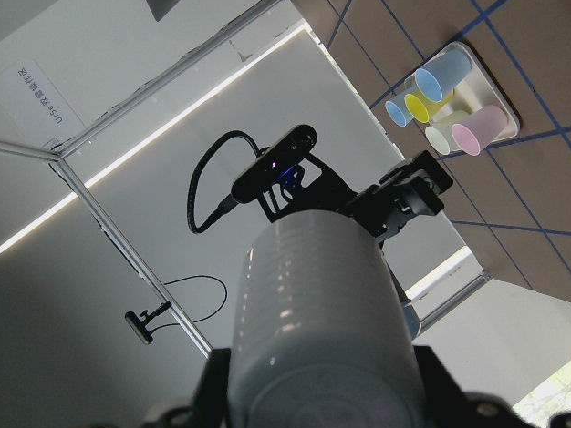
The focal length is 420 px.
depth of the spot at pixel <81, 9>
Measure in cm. 232.6
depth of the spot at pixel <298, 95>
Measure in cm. 233.6
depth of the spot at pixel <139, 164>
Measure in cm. 231.0
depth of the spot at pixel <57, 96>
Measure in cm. 236.2
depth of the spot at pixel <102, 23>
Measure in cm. 233.9
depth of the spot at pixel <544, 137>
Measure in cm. 76.9
